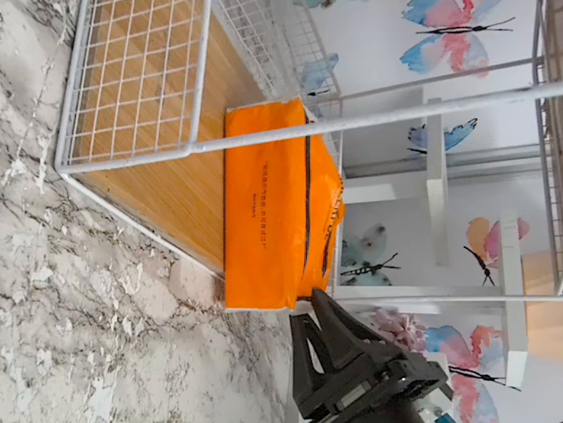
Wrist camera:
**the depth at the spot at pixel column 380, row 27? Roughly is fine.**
733 mm

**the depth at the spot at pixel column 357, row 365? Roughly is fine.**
354 mm

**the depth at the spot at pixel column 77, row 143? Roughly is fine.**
264 mm

